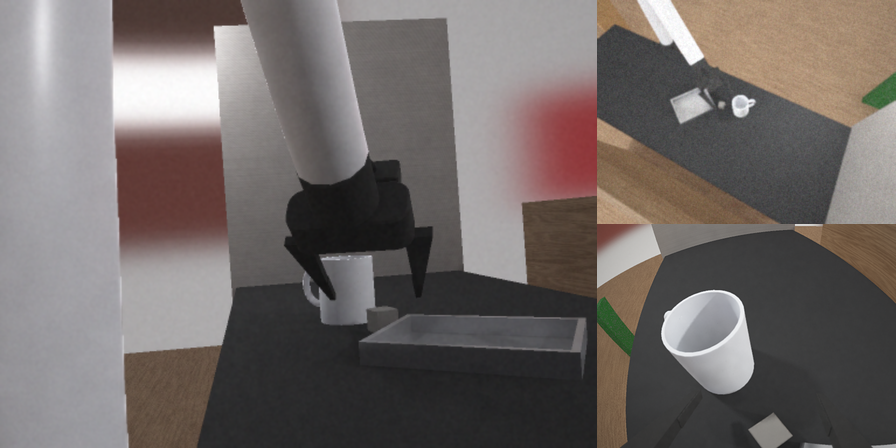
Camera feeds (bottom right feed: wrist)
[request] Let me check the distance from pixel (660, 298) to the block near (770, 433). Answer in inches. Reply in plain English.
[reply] The block near (770, 433) lies at a distance from pixel (660, 298) of about 13.2 inches.
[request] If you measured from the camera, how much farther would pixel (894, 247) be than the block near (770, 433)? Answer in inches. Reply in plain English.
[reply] How much farther pixel (894, 247) is than the block near (770, 433) from the camera: 6.1 inches.
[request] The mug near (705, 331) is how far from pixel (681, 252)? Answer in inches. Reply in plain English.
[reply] Going straight from pixel (681, 252) to the mug near (705, 331) covers 18.5 inches.
